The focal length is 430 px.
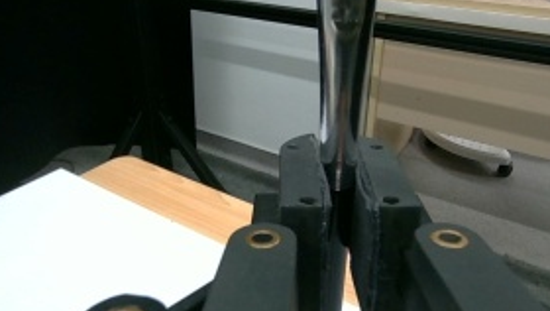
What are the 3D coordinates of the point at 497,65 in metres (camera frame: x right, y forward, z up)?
(0.636, 1.175, 0.255)

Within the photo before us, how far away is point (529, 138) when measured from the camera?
47.84 inches

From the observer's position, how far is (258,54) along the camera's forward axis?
159.7 centimetres

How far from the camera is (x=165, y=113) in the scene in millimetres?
1586

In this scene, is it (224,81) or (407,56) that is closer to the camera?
(407,56)

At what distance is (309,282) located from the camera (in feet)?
0.274

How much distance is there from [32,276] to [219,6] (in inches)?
39.28

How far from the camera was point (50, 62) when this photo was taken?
4.458 ft

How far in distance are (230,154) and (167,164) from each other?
0.980 ft

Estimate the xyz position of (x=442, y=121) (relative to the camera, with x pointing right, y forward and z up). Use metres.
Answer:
(0.544, 1.349, 0.111)

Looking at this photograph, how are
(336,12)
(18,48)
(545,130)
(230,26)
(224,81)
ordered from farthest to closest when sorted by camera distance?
(224,81) > (230,26) > (18,48) > (545,130) > (336,12)

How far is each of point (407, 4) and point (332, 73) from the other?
1.238 m

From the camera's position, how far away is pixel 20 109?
1329mm

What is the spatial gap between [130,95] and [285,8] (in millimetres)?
765

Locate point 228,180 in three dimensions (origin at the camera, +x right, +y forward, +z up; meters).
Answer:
(-0.180, 1.708, -0.096)

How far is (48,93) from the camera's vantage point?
1.383 m

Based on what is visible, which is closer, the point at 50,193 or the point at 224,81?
the point at 50,193

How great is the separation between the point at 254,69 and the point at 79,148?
70.1cm

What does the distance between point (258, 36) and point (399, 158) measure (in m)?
0.821

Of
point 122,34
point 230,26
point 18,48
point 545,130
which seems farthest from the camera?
point 230,26

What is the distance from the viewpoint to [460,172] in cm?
175.2

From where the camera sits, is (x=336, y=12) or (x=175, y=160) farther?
(x=175, y=160)

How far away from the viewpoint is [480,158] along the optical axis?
67.38 inches
